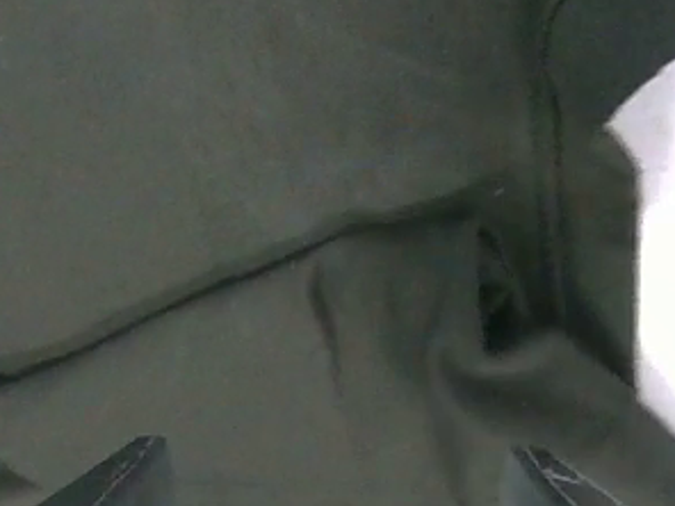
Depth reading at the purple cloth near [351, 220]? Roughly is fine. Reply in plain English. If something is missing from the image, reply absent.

absent

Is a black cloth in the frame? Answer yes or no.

yes

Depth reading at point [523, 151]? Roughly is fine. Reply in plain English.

I'd say 0.17m.

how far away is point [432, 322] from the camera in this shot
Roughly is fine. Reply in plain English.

I'd say 0.19m.

